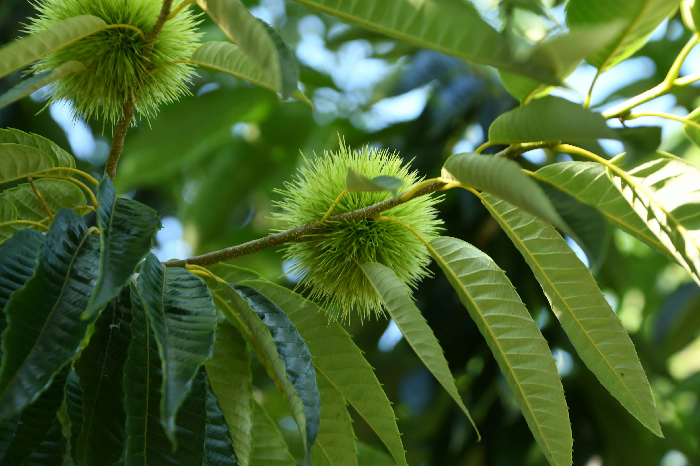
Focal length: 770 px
Width of the spiky seed husk @ <355, 235> please. It's about 3.2 inches across.
Determine the length of the green leaf @ <580, 309>. Probably 5.2 inches.
What's the distance between the spiky seed husk @ <355, 235> and the green leaf @ <580, 309>? 4.6 inches or so.
Compare the spiky seed husk @ <355, 235> with the green leaf @ <580, 309>: which one is closer to the camera? Going with the green leaf.
